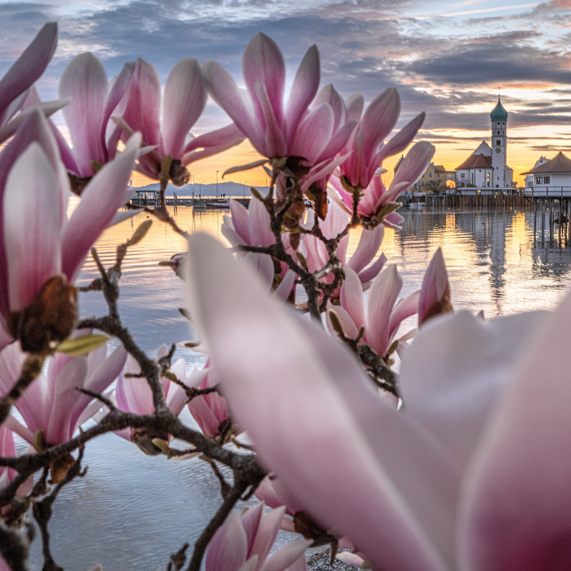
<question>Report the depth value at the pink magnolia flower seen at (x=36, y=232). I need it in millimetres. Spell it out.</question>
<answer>three hundred ninety millimetres</answer>
